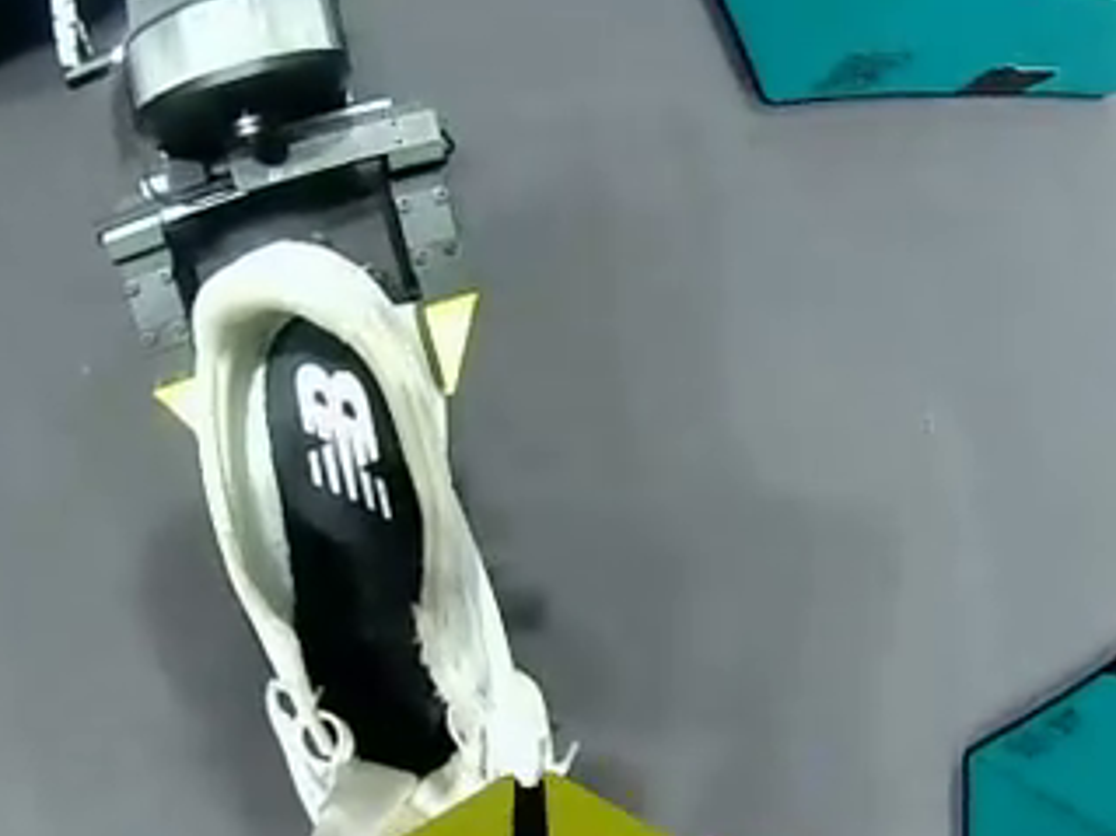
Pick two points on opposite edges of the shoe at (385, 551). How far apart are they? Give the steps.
True span ~ 8.3 cm
Opposite edges: (232, 585), (472, 533)
Apparent span = sqrt((472 - 232)**2 + (585 - 533)**2) = 246 px
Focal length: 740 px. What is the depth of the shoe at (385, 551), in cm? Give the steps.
Distance from the camera = focal length * true span / apparent span = 740 * 8.3 / 246 = 25.0 cm
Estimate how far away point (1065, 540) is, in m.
0.353
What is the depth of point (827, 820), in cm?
34.8
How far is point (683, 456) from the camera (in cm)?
32.3
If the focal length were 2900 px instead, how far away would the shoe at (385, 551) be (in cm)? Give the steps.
Distance from the camera = focal length * true span / apparent span = 2900 * 8.3 / 246 = 97.8 cm
